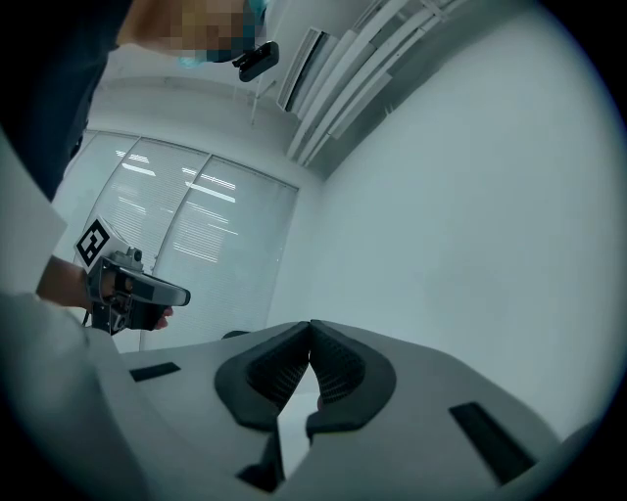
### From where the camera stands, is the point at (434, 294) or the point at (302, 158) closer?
the point at (434, 294)

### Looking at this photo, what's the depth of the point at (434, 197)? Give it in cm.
50.6 cm

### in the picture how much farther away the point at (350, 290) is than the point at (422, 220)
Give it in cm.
28.8 cm

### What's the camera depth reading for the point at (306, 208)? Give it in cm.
172.5 cm

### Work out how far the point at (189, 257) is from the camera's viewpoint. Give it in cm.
113.0 cm

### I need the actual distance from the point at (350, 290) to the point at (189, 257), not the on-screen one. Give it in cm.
139.5 cm

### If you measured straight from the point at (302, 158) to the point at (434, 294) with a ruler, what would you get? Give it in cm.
195.0 cm

